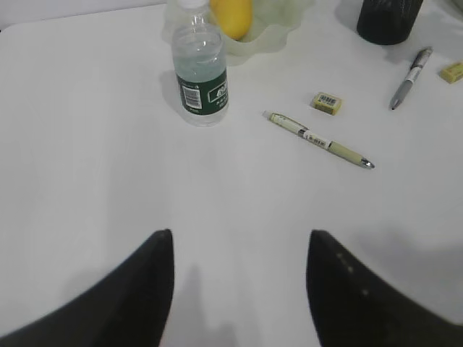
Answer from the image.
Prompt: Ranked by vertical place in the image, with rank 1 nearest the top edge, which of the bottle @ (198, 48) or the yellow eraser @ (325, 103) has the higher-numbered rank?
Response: the yellow eraser

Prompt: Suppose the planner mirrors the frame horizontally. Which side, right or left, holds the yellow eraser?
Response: left

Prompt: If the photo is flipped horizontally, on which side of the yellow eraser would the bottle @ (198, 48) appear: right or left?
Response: right

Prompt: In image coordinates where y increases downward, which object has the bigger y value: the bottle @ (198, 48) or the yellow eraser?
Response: the yellow eraser

